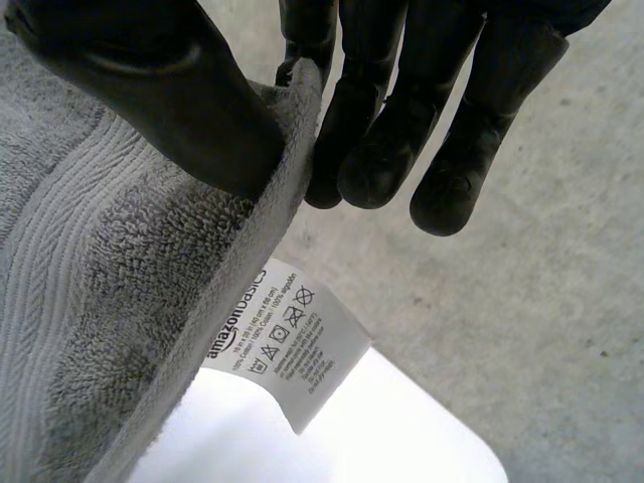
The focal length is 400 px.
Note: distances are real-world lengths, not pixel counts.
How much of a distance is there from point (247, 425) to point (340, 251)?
0.341 meters

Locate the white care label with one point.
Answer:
[293,346]

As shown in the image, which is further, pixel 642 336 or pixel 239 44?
pixel 239 44

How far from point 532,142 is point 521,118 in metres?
0.036

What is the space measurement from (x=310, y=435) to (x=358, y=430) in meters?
0.074

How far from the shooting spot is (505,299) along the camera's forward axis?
0.564 metres

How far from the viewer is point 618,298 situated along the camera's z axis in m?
0.513

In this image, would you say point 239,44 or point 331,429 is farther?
point 239,44

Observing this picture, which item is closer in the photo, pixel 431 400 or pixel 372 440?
pixel 372 440

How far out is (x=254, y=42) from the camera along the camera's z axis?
0.670 meters

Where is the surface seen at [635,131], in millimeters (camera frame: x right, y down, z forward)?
(395, -133, 489)

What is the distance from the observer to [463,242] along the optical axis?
57.8 centimetres

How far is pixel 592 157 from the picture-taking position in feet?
1.670

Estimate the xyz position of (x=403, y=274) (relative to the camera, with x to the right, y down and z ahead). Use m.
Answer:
(0.131, 0.056, 0.615)

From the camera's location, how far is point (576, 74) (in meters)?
0.506

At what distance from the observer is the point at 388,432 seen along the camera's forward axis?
46.9 cm

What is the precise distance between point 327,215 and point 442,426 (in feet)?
1.160

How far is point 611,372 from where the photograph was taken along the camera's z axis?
20.62 inches
